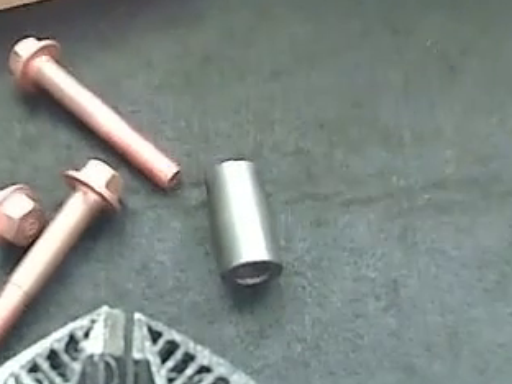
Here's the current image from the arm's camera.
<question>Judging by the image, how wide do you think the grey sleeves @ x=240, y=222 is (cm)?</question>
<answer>1.7 centimetres</answer>
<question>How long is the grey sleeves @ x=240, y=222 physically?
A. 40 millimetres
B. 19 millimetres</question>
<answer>A</answer>
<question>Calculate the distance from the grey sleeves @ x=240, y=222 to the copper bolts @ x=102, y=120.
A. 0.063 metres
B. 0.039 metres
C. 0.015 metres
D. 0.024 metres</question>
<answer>A</answer>
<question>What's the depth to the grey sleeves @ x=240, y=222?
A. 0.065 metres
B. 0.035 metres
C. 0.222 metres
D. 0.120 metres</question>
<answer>C</answer>
